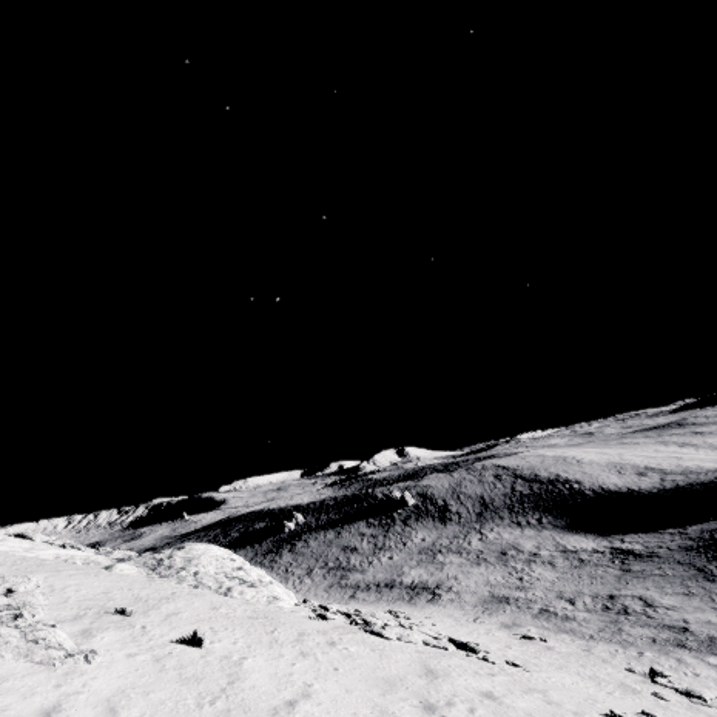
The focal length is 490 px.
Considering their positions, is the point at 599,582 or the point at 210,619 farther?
the point at 599,582

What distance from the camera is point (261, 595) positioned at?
2221cm

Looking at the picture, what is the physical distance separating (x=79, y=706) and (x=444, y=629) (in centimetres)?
2694

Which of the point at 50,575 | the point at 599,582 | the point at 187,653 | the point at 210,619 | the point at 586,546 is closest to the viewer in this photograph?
the point at 187,653

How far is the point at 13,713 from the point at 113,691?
196 cm

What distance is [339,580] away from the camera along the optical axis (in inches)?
2457

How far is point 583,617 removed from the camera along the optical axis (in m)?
36.7

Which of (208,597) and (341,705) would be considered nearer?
(341,705)

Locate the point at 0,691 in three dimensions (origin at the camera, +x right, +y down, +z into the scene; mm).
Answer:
(-7201, 6770, 8992)

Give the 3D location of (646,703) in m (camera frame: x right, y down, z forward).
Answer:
(10.05, 12.23, 16.41)

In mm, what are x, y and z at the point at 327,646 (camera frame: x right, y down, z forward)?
(-1035, 9693, 15368)

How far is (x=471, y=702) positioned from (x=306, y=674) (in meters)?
4.34

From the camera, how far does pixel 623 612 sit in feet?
119

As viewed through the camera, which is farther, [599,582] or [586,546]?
[586,546]

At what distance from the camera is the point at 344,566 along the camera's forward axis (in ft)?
224

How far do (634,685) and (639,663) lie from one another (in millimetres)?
5435

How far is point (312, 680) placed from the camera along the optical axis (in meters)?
12.0

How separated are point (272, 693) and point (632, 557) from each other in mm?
53314

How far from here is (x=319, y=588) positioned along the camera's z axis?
6054cm

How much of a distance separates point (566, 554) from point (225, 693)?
57.6 metres

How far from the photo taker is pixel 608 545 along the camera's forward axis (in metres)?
58.9

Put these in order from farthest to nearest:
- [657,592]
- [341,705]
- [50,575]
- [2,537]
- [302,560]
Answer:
[302,560], [657,592], [2,537], [50,575], [341,705]

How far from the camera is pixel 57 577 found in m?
19.1
